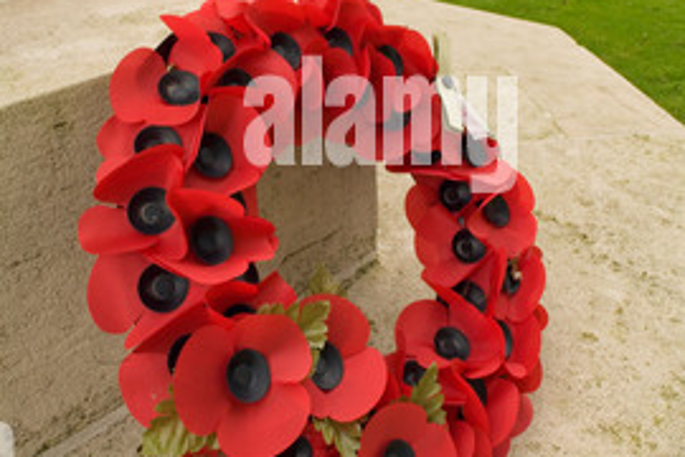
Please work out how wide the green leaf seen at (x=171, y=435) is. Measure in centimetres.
Best guess: 3.9cm.

